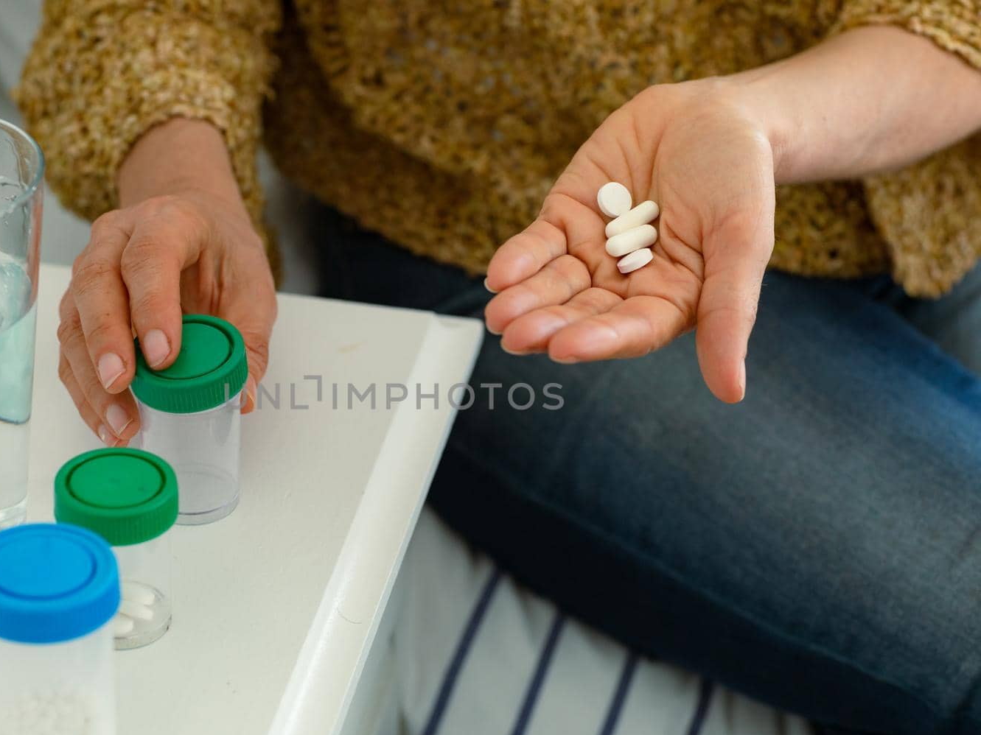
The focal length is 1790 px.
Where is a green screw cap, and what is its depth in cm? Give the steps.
Location: (118, 495)
Edges: (55, 487), (177, 502)
Span in pixels = sqrt((177 - 55)^2 + (502 - 487)^2) = 123 px
Actual span: about 3.9 cm
Depth = focal length * actual span / span in pixels = 1790 * 3.9 / 123 = 56.8 cm
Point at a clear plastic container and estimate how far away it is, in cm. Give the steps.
Location: (198, 416)
Edges: (196, 314), (198, 522)
Span in pixels = sqrt((198 - 196)^2 + (522 - 314)^2) = 208 px
Actual span: about 7.8 cm
Depth = focal length * actual span / span in pixels = 1790 * 7.8 / 208 = 67.1 cm
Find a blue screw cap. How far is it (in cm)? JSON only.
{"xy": [41, 583], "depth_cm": 52.1}
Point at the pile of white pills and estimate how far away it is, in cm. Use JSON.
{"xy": [53, 730], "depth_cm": 55.8}
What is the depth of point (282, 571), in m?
0.652
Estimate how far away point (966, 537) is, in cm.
85.8
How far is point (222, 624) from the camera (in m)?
0.627
